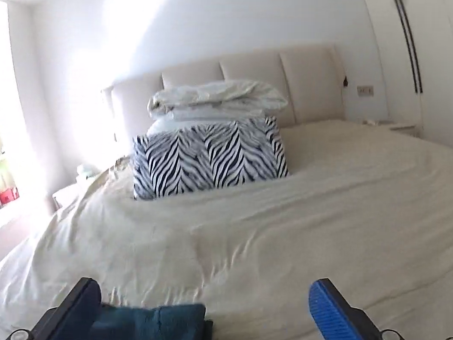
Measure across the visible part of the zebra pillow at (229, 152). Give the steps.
Actual span ≈ 62.1 cm
Endpoints: (133, 169), (282, 144)
Apparent span = sqrt((282 - 133)^2 + (169 - 144)^2) = 151 px
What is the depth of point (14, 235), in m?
1.482
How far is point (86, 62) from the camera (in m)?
1.929
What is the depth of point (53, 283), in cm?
56.9
